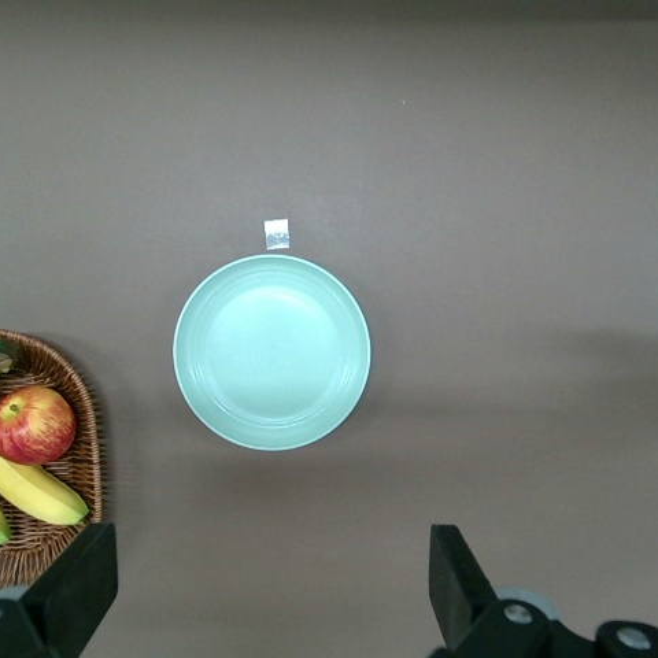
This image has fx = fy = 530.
how far do I still have to push forward to be even with the plate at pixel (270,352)
Answer: About 15.2 inches.
What's the horizontal offset of the plate from the tool tip in this view?
Answer: Left 1.2 inches.
